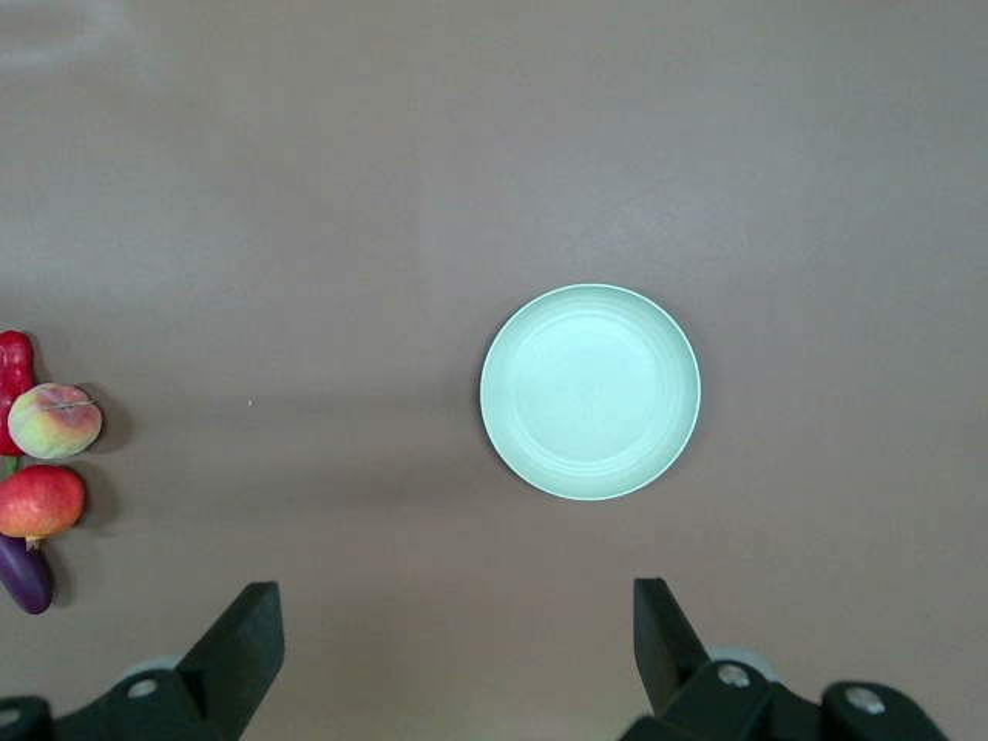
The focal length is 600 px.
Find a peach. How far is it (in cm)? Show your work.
Position in the image: (53, 420)
Opposite edges: (54, 385), (54, 457)
Size in the image = 457 - 385 = 72 px
Physical size ≈ 7.7 cm
Distance = focal length · physical size / size in the image = 600 · 7.7 / 72 = 64.2 cm
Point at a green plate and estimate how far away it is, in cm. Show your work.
Position in the image: (592, 374)
Opposite edges: (480, 392), (700, 392)
Size in the image = 700 - 480 = 220 px
Physical size ≈ 22.8 cm
Distance = focal length · physical size / size in the image = 600 · 22.8 / 220 = 62.2 cm
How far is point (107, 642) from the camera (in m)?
0.710
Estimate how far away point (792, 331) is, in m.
0.621
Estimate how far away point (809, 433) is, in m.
0.633
